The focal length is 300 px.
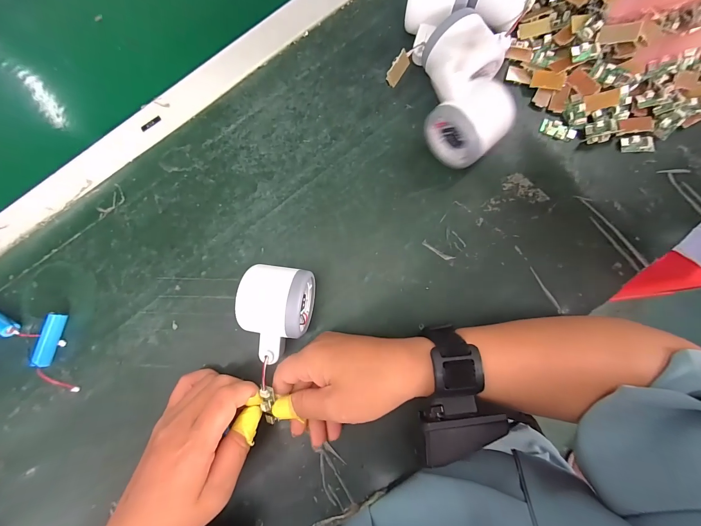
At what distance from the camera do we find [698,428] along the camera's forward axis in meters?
0.170

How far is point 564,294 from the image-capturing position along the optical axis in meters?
0.276

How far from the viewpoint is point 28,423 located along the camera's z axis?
28.5 cm

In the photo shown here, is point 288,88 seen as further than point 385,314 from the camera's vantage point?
Yes

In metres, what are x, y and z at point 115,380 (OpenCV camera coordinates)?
(-0.228, 0.114, 0.290)

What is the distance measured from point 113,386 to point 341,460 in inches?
9.05

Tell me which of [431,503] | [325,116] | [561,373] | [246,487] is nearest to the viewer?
[561,373]

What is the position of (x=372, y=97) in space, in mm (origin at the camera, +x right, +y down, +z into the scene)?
(24, -176, 316)

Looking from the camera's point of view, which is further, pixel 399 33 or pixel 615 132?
pixel 399 33

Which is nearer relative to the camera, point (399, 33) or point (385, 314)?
point (385, 314)

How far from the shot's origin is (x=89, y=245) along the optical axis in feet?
1.006

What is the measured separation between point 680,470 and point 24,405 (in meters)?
0.516

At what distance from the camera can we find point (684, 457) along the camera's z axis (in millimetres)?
169

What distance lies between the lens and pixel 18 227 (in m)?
0.316

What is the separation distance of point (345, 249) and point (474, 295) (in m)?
0.131

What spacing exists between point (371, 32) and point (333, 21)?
4.4 cm

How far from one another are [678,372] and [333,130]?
339 mm

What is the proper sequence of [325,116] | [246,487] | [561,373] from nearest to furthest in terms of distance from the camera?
[561,373]
[246,487]
[325,116]

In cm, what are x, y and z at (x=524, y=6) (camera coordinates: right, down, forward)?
(16.0, -23.7, 27.6)

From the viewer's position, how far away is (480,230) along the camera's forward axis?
0.293 metres

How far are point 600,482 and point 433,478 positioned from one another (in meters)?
0.115

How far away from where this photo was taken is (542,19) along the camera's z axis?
30.8 centimetres

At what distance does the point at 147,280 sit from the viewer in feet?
0.985
